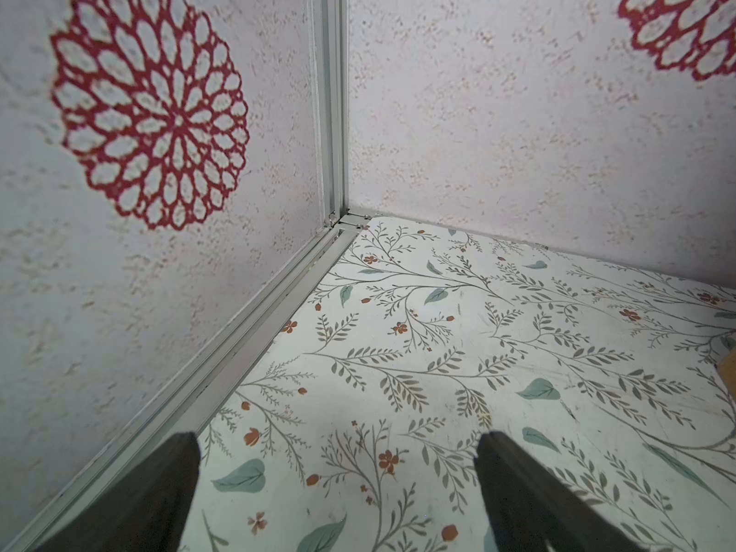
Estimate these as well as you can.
(1) I'm trying to tell which is farther from the camera, pixel x=539, y=273 or pixel x=364, y=428.
Solution: Pixel x=539, y=273.
(2) Find how much deeper pixel x=689, y=228 is than pixel x=530, y=453 in this image. In centimeters, please.
Solution: About 14.9 centimeters.
(3) Tell me how far into the scene pixel x=248, y=407 sits, measured from the camera. In centimeters, please.
Solution: About 23.1 centimeters.
(4) Depth of pixel x=535, y=116 minus depth of pixel x=441, y=335 (centimeters)?
Solution: About 7.1 centimeters.
(5) Please estimate how far pixel x=539, y=273 lies from pixel x=530, y=453. In centimeters, please.
Solution: About 21.4 centimeters.
